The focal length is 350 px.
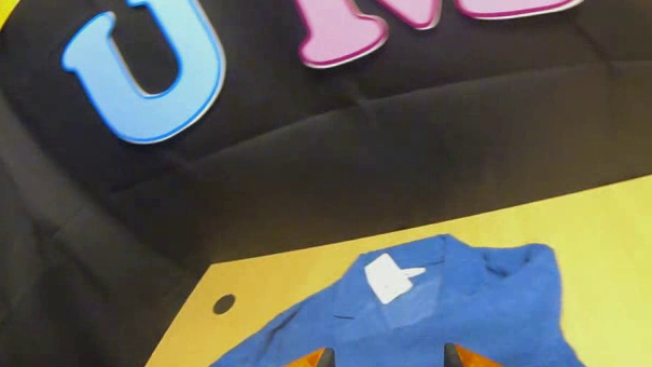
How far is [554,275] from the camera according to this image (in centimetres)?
33.2

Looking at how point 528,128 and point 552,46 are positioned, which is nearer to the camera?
point 552,46

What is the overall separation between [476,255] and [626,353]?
0.26 metres

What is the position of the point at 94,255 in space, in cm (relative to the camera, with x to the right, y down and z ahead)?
(-60.5, 18.3, 72.1)

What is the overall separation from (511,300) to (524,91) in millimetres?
304

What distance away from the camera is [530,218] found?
459 millimetres

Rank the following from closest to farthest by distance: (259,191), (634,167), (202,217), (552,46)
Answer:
1. (552,46)
2. (634,167)
3. (259,191)
4. (202,217)

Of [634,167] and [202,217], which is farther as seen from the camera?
[202,217]

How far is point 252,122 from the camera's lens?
527mm

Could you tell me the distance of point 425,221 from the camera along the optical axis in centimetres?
56.8

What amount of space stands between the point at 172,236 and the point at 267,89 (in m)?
0.49

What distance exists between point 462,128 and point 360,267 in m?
0.29

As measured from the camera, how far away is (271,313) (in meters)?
0.54

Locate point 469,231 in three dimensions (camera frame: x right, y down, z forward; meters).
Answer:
(0.225, 0.084, 0.504)

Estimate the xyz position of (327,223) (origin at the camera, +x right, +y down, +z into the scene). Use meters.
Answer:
(0.001, 0.083, 0.626)

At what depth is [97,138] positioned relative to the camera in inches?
24.32

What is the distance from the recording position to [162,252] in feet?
2.69

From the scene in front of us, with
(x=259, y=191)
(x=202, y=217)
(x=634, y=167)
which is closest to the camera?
(x=634, y=167)

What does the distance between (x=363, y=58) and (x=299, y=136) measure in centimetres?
16.9

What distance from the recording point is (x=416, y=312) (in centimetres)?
40.6

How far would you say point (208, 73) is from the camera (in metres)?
0.49

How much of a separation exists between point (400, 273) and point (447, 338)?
159mm

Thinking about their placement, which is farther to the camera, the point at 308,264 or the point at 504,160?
the point at 308,264
